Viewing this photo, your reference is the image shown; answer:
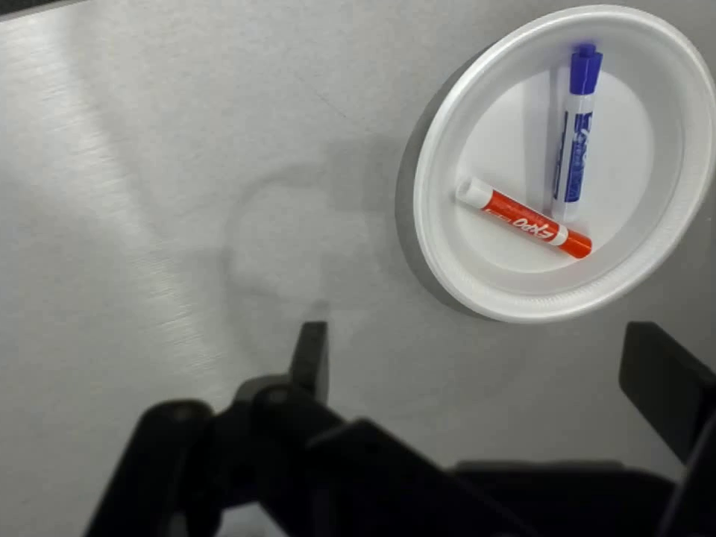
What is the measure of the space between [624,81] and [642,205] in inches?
3.98

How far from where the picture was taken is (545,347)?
0.475 meters

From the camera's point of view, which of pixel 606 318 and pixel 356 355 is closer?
pixel 356 355

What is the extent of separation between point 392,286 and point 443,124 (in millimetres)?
131

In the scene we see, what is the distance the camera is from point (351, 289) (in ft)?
1.345

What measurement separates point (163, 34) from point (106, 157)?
8.1 centimetres

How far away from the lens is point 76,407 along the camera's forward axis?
0.407 meters

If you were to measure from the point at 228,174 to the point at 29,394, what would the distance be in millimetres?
217

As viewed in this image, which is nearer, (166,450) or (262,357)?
(166,450)

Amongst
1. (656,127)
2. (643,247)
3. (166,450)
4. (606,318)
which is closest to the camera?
(166,450)

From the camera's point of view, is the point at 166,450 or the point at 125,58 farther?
the point at 125,58

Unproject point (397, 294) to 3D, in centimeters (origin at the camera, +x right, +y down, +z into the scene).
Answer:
(3.1, 2.0, 42.0)

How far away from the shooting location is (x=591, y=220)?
42.2 cm

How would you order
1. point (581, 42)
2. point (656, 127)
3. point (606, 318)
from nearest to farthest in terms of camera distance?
point (581, 42)
point (656, 127)
point (606, 318)

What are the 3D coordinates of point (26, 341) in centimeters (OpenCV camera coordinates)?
(-22.6, 5.0, 37.6)

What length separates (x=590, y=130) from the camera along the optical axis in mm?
387

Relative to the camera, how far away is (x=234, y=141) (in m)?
0.346

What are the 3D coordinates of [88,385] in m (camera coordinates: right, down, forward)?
(-0.196, 0.085, 0.401)

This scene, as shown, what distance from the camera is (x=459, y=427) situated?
49.7 centimetres

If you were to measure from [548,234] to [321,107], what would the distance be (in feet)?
0.617

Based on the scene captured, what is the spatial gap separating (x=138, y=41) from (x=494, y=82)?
21.5 centimetres

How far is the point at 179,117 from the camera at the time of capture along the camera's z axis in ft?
1.094

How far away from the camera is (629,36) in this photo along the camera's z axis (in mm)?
342
